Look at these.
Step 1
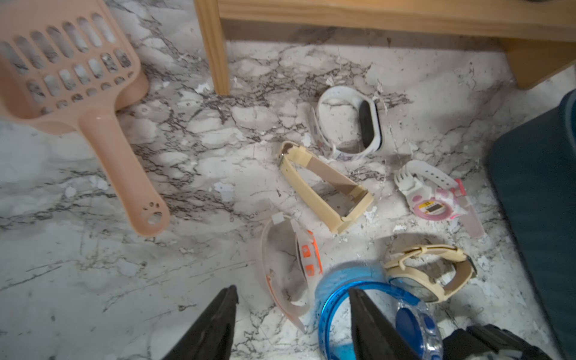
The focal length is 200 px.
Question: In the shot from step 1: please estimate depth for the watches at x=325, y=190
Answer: 17.7 centimeters

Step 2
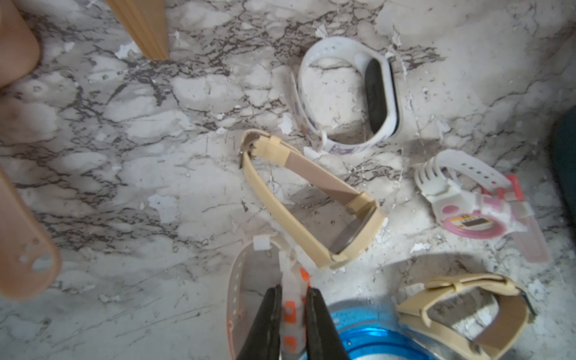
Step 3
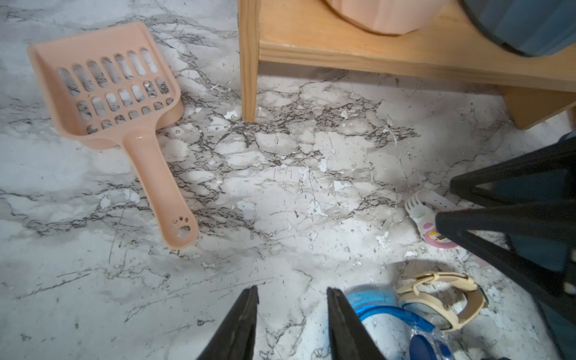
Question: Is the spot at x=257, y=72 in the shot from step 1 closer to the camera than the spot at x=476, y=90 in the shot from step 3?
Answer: yes

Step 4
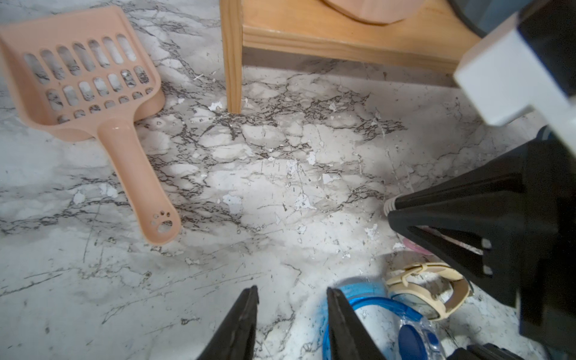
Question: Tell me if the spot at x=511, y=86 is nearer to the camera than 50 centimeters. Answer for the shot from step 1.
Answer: yes

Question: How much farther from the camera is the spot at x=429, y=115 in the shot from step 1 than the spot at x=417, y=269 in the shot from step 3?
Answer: 3.6 centimeters

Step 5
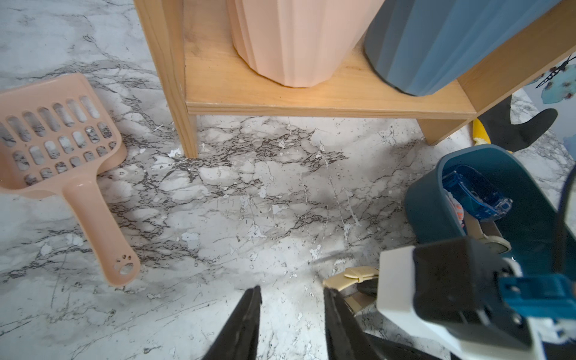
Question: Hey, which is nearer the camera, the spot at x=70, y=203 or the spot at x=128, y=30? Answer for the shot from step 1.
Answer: the spot at x=70, y=203

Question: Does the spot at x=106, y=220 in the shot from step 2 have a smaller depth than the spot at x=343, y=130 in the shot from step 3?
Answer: yes

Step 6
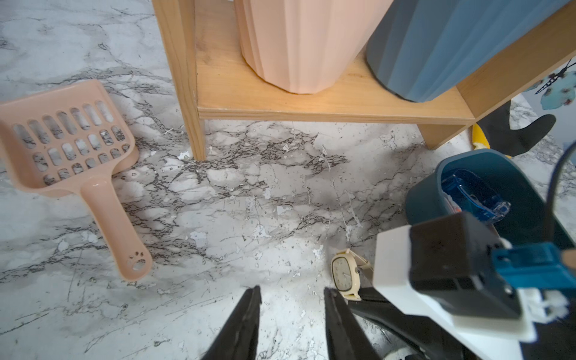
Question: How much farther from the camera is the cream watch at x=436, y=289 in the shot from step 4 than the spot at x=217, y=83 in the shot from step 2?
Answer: 5.4 centimeters

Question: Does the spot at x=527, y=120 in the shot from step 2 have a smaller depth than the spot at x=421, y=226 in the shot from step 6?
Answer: no

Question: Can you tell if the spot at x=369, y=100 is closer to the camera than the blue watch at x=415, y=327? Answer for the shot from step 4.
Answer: no

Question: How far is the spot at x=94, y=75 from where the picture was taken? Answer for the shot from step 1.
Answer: 15.9 centimeters

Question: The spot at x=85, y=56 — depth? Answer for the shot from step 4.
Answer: 17.3 centimeters

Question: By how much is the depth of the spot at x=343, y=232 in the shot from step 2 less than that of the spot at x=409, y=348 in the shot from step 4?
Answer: 3.2 centimeters

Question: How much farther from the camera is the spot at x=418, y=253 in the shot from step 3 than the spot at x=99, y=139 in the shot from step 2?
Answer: 7.5 centimeters

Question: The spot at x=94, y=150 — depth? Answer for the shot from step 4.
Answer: 15.6 centimeters

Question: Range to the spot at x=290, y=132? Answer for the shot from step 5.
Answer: 26.5 centimeters

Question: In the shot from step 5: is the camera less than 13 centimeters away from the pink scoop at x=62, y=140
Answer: no

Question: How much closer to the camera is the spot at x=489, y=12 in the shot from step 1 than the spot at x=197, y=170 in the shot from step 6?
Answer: 7.4 centimeters

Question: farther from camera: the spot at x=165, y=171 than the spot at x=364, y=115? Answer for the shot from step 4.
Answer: no

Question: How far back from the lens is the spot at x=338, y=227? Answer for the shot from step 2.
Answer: 12.1 centimeters

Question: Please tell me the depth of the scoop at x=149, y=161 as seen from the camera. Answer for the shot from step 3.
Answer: 15.6 centimeters

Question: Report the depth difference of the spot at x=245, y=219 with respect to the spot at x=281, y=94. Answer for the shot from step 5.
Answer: 2.9 centimeters

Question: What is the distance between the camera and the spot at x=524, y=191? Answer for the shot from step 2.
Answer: 14.0 centimeters

